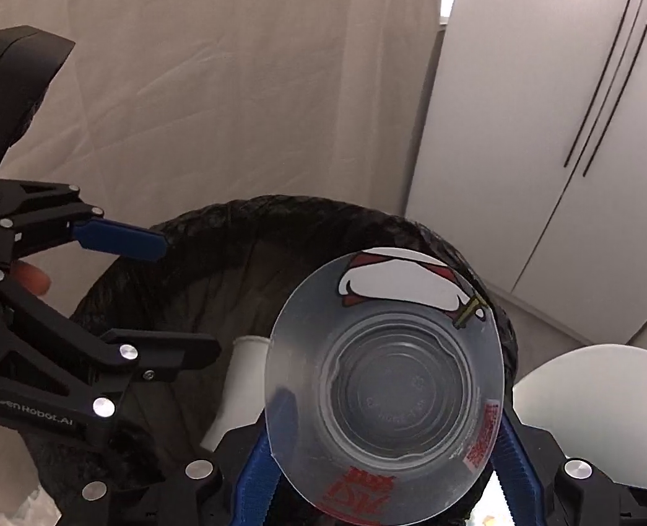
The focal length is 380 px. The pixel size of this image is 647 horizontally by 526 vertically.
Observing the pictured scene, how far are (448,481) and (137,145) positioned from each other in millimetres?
519

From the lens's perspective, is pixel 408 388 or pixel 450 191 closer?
pixel 408 388

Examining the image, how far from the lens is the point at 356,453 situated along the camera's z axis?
9.7 cm

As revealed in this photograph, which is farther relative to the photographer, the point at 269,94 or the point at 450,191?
the point at 450,191

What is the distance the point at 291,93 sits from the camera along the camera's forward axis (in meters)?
0.646

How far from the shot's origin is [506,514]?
25.6cm

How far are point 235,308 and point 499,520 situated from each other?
0.980 feet

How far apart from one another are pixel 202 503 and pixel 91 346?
0.071m

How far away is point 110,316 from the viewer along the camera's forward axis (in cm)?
20.5

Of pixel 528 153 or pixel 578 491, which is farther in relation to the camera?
pixel 528 153

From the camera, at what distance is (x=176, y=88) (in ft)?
1.511

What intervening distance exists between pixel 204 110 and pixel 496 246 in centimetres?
109.2

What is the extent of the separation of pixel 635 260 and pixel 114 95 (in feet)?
4.381

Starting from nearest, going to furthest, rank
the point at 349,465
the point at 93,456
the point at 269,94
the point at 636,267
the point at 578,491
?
the point at 578,491, the point at 349,465, the point at 93,456, the point at 269,94, the point at 636,267

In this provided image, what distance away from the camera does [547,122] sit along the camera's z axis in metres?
0.898

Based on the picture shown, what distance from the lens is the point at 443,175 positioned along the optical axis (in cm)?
123.9

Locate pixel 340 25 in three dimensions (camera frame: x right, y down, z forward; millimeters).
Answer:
(14, -460, 634)

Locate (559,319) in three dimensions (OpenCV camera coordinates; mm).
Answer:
(876, 199, 1218)

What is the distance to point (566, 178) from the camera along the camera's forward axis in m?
0.943

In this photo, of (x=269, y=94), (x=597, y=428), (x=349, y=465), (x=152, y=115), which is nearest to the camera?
(x=349, y=465)

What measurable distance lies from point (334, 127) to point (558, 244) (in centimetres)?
82.0

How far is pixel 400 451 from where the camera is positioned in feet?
0.314

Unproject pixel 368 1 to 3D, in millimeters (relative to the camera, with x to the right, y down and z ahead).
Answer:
(67, -538, 645)
